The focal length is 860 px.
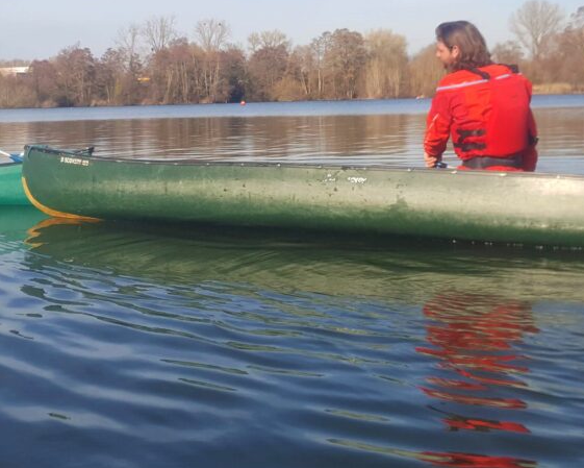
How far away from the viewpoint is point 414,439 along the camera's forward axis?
293cm

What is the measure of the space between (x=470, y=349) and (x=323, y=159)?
34.8 ft

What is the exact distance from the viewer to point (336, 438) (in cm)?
295

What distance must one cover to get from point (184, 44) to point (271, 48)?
8.30 m

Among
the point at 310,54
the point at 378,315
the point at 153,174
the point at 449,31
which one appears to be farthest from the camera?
the point at 310,54

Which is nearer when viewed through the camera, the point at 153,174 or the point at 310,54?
the point at 153,174

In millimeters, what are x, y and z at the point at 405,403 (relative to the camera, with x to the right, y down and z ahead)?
(415, 624, 3239)

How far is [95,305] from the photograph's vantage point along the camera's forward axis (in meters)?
4.86

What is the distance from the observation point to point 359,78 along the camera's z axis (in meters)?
68.3

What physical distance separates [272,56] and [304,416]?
231 feet

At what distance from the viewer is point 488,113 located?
19.5 ft

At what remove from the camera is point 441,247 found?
6479 mm

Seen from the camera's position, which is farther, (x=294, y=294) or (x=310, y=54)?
(x=310, y=54)

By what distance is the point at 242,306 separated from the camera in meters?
4.79

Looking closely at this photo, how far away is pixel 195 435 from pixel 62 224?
18.3ft

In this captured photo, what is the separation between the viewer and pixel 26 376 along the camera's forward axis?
3.63 meters

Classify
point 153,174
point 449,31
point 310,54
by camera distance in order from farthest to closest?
point 310,54 > point 153,174 > point 449,31

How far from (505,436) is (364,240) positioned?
390 cm

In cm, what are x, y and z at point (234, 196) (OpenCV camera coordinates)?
(-47, -31, 699)

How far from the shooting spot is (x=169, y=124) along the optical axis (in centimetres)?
3174

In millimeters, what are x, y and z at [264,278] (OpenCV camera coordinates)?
(-178, 288, 5564)

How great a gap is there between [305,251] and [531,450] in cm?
378

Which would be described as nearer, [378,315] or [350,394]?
[350,394]
